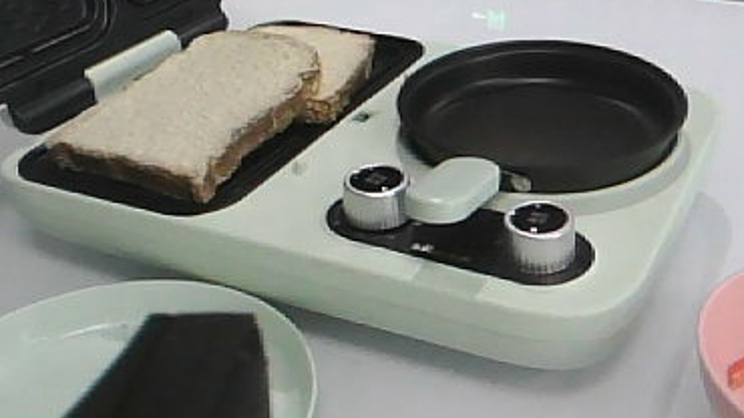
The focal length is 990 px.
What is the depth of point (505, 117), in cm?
58.9
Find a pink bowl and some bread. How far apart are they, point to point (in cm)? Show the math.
Pink bowl: at (736, 316), depth ≈ 43.6 cm
Bread: at (179, 129), depth ≈ 52.6 cm
Gap in the image plane ≈ 28.5 cm
Depth gap = 52.6 - 43.6 = 9.0 cm
Distance = √(gap in the image plane² + depth gap²) = √(28.5² + 9.0²) = 29.9 cm
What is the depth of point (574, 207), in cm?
48.8
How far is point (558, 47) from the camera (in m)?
0.632
